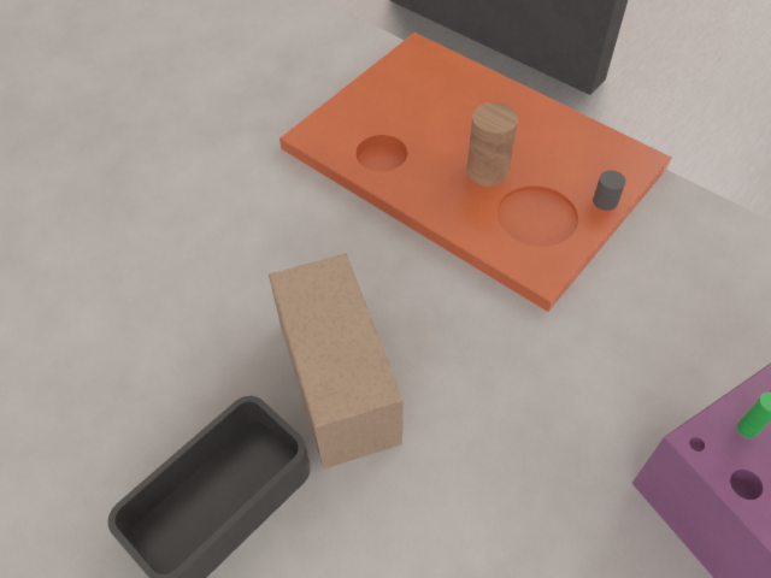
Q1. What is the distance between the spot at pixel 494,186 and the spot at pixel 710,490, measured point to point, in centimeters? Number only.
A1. 21.1

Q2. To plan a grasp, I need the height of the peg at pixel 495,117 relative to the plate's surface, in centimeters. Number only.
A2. 4.1

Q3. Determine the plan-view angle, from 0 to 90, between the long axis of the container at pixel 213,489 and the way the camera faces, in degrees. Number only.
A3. 44

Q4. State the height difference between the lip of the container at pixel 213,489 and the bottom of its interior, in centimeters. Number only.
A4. 2.2

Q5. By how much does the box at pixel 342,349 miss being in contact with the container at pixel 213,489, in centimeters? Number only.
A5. 0.5

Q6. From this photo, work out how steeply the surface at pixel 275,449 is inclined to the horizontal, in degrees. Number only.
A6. 0

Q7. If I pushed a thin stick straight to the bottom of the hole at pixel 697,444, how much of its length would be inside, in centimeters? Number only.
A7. 0.4

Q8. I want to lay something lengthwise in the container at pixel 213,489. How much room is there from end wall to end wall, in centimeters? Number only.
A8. 7.7

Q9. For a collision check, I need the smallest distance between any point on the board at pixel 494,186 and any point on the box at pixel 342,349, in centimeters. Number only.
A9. 6.2

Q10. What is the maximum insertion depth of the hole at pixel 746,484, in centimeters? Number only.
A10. 0.9

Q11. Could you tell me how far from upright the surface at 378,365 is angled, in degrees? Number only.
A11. 90

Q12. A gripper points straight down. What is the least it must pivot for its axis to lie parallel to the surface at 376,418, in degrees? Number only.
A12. 0

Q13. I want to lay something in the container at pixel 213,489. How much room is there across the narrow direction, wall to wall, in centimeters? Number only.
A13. 3.7

